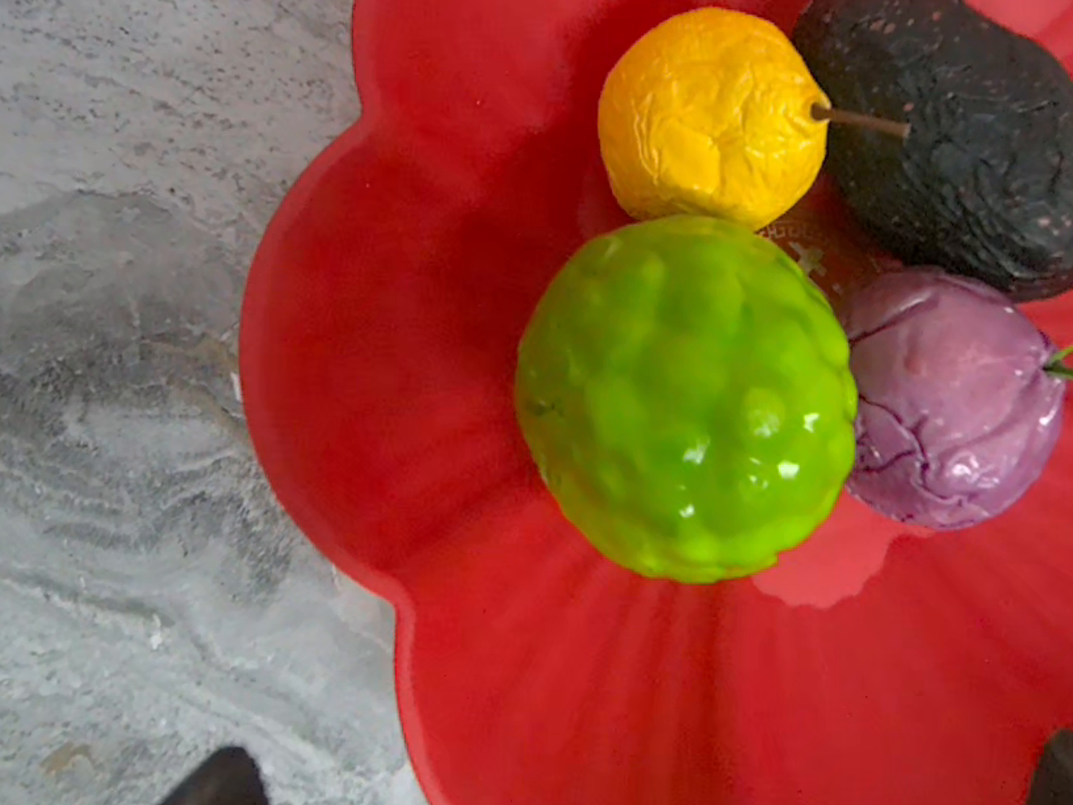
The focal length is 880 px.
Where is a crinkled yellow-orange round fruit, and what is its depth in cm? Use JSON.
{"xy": [705, 105], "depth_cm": 19.1}
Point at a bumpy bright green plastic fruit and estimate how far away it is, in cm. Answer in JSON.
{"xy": [684, 398], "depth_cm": 16.0}
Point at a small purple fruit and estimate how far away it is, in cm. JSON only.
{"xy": [951, 398], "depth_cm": 19.0}
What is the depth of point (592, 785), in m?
0.180
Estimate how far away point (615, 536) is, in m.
0.177
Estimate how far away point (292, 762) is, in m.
0.201
